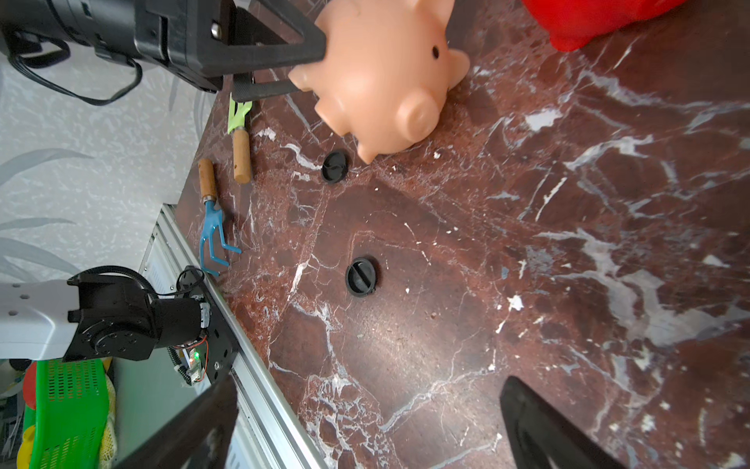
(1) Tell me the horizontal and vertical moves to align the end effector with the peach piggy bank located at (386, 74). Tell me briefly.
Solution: Slide 0.4 inches to the right and 3.9 inches up.
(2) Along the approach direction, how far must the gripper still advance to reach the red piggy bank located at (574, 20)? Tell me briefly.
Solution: 4.8 inches more.
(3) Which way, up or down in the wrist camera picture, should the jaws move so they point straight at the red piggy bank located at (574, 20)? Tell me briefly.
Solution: The answer is up.
